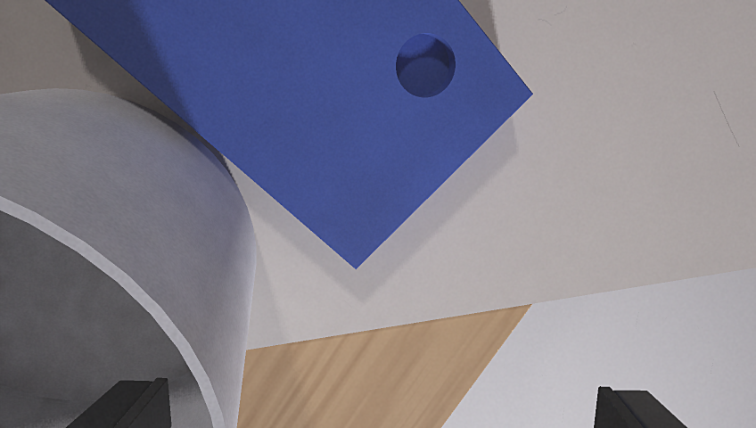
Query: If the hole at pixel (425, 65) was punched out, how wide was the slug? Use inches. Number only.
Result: 0.8
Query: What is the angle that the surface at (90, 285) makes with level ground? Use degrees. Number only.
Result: 0
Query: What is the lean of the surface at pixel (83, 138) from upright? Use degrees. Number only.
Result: 0
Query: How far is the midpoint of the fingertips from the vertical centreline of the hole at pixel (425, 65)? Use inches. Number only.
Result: 2.8
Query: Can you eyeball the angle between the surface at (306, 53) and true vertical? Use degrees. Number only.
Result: 90
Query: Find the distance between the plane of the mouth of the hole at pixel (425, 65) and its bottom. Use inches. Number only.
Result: 0.3
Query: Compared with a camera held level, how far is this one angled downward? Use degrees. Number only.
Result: 69
